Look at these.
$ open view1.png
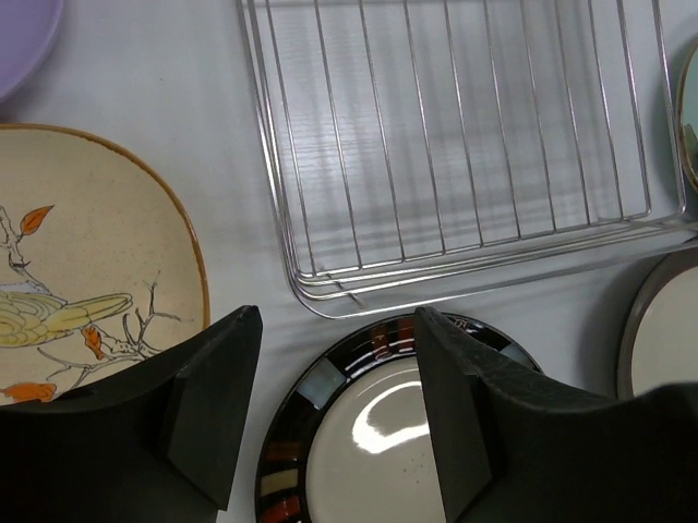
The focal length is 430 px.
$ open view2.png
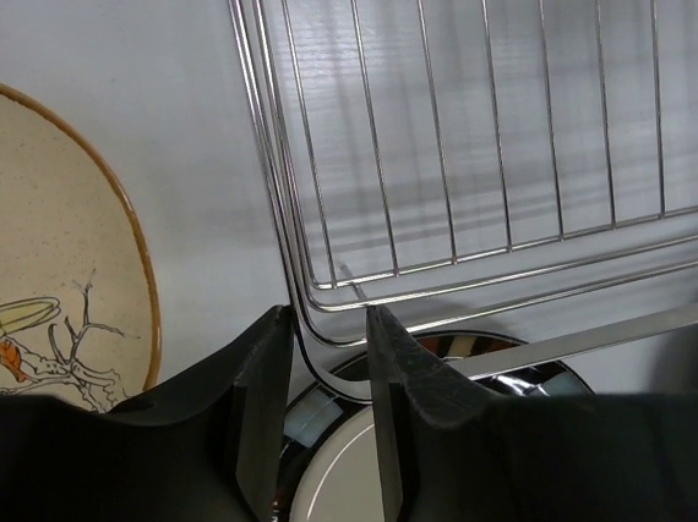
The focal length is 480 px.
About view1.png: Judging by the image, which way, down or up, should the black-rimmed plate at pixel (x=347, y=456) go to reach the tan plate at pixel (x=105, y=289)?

up

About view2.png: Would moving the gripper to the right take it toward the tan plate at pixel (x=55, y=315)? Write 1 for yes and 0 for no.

0

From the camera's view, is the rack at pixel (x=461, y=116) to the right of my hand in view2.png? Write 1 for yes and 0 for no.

1

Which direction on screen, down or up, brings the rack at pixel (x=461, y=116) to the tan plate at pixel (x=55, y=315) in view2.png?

down

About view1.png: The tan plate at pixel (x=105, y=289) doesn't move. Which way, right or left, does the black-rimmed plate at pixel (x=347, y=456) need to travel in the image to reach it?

left

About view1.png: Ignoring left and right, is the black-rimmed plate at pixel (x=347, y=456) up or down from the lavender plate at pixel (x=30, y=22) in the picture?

down

